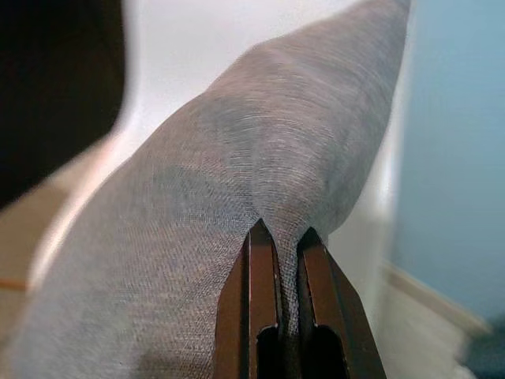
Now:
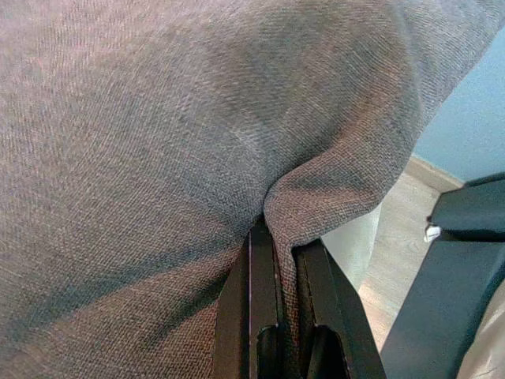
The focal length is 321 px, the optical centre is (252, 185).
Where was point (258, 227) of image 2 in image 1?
on the gripper
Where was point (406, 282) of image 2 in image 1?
out of view
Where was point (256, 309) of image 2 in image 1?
on the gripper
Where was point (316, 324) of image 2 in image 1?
on the gripper
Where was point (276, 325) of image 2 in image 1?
on the gripper
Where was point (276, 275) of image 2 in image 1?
on the gripper
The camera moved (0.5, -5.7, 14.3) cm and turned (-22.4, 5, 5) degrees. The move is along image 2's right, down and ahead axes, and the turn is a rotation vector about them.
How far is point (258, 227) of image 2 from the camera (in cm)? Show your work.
In image 1: it moves with the camera, so can't triangulate
Estimated depth ≈ 9.2 cm
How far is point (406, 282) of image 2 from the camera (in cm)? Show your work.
In image 1: out of view, so can't triangulate
Estimated depth ≈ 82.7 cm
